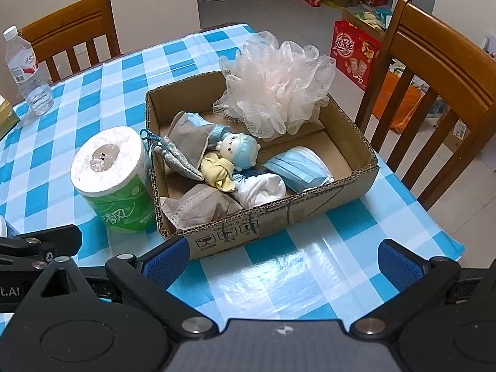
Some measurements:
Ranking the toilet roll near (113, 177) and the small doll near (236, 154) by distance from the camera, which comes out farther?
The small doll.
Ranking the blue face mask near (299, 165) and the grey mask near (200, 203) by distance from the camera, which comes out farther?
The blue face mask.
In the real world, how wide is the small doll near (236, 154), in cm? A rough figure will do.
5 cm.
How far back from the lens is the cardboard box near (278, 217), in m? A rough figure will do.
0.32 m.
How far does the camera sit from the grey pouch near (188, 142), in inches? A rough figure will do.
14 in.
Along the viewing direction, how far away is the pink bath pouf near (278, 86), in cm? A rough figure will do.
37 cm.
